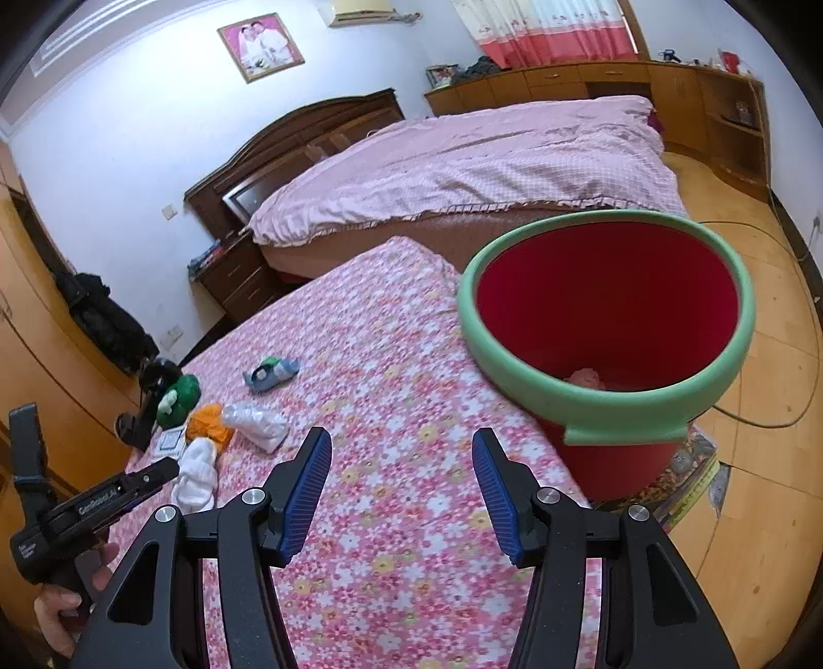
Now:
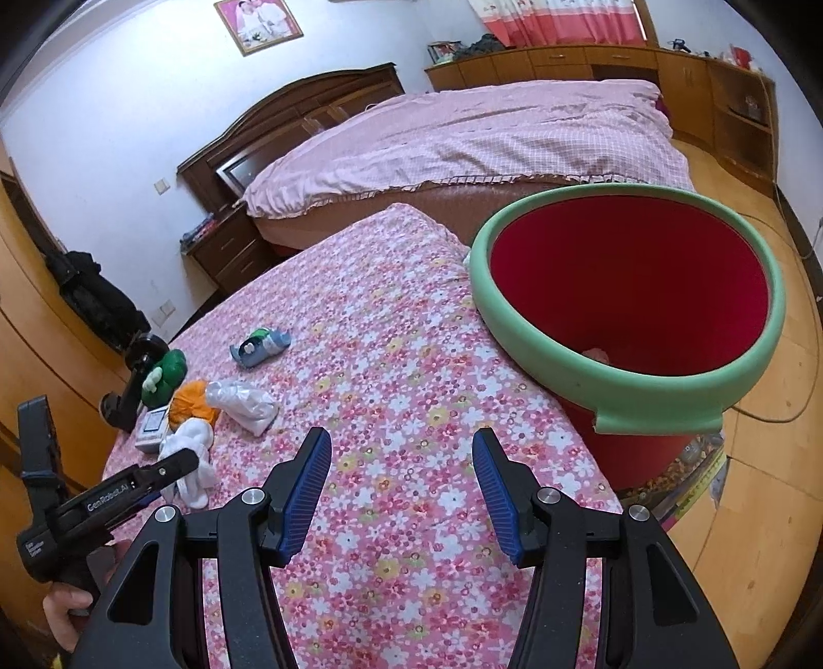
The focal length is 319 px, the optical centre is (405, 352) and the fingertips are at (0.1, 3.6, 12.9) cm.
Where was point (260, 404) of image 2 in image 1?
[272, 425]
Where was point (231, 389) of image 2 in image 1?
[246, 411]
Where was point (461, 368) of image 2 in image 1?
[448, 391]
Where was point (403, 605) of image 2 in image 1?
[397, 595]
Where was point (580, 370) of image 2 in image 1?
[549, 391]
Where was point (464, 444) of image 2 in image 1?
[450, 456]
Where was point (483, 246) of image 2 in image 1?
[470, 280]
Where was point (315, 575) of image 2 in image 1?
[321, 572]
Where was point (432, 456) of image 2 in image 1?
[422, 467]
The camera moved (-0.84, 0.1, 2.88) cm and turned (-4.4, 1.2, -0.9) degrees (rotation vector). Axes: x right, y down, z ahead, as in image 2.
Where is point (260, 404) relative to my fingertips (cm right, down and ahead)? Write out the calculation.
Match in image 1: (272, 425)
Lens distortion: small
With the camera's turn undone = (272, 425) rotated by (4.4, -1.2, 0.9) degrees = (265, 398)
Parallax in y = 398 − 404 = -6 px, too small to triangulate
Estimated depth ≈ 22.0 cm
Right of the camera ≈ -10.9 cm
Down from the camera ≈ 4.0 cm
From the fingertips = (right, down, depth) − fingertips = (-10.9, 4.0, 22.0) − (0.1, 3.6, 12.9) = (-11.0, 0.4, 9.1) cm
Is that point where the fingertips would close? no
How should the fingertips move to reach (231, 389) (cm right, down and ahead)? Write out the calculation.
Match in image 1: (246, 411)
Lens distortion: too large to triangulate
Estimated depth ≈ 22.2 cm
Right of the camera ≈ -13.6 cm
Down from the camera ≈ 3.0 cm
From the fingertips = (right, down, depth) − fingertips = (-13.6, 3.0, 22.2) − (0.1, 3.6, 12.9) = (-13.7, -0.6, 9.3) cm
Is that point where the fingertips would close? no
